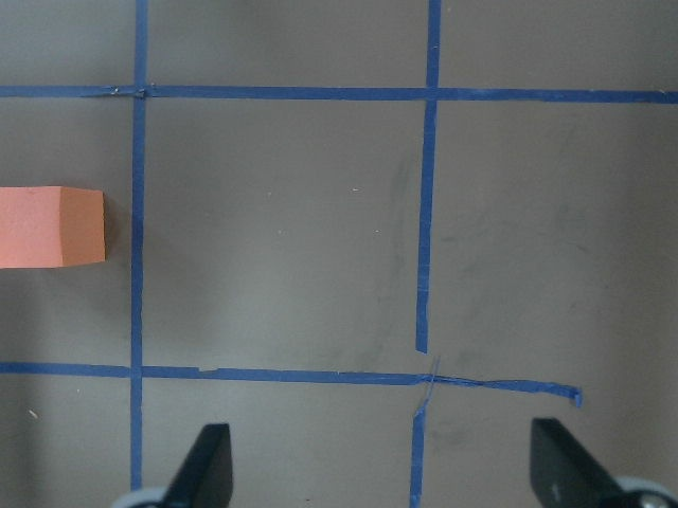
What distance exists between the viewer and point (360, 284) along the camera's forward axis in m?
0.413

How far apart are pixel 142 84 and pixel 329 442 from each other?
343mm

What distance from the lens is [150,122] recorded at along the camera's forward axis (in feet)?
1.353

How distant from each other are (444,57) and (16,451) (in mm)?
503

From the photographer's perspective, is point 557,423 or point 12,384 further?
point 12,384

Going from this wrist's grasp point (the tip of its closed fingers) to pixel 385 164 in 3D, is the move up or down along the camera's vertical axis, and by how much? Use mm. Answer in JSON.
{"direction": "up", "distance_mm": 133}

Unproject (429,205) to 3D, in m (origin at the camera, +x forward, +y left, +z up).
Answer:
(0.407, -0.074, 0.041)

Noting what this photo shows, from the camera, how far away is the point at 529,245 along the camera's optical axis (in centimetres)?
40.6

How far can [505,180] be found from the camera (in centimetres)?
40.3

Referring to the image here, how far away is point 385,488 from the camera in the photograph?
0.424 meters

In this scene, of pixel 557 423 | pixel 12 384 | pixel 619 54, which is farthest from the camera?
pixel 12 384

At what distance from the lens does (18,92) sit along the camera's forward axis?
0.416 meters

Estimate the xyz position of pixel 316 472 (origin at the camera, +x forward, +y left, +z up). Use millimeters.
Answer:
(425, 21, -188)

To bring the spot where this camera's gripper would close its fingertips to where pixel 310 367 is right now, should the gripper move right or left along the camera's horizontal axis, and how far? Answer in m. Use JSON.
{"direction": "left", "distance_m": 0.037}

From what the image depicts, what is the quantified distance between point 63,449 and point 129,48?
0.353 meters

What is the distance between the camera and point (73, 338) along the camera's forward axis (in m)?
0.427

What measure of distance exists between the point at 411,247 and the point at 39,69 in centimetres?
34.8

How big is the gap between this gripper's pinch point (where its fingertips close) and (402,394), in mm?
267

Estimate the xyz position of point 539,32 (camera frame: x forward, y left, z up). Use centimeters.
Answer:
(39.4, -16.0, 18.0)

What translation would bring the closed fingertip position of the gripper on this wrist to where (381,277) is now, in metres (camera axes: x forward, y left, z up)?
(0.252, -0.023, 0.039)

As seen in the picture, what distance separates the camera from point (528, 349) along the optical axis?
0.411 metres

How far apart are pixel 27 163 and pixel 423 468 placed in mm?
429

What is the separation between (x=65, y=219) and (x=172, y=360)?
144 millimetres

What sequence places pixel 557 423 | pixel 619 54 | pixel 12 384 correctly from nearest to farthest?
pixel 557 423
pixel 619 54
pixel 12 384

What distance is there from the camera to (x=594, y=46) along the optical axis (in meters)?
0.393

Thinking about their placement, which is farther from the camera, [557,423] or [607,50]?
[607,50]
